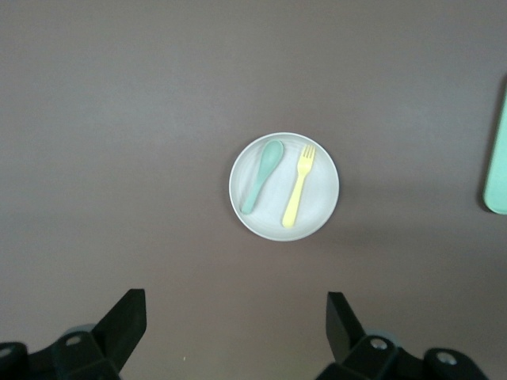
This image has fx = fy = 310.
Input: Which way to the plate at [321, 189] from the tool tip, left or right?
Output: right
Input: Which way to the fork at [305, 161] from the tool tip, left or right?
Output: right
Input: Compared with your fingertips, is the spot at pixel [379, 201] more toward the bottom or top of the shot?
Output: top
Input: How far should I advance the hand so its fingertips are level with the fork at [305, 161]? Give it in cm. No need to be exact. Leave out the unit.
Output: 41
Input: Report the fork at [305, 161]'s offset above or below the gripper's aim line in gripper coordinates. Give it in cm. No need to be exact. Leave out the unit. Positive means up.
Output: 8
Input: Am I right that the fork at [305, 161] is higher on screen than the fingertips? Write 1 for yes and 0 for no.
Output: 1
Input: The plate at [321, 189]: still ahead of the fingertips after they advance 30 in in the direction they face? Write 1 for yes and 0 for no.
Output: 0
